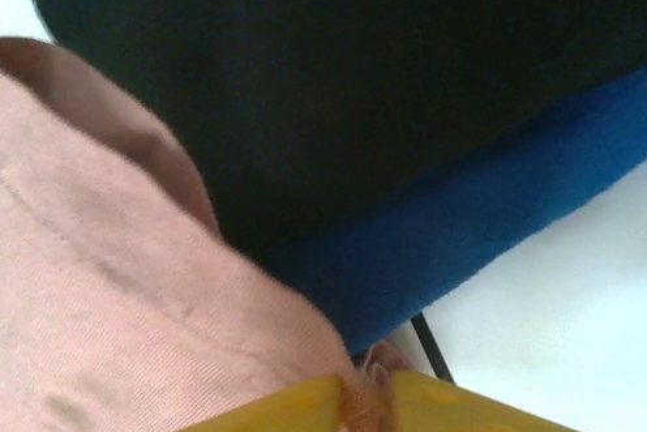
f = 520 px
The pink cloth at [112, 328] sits 6.1 cm from the gripper's fingertips.
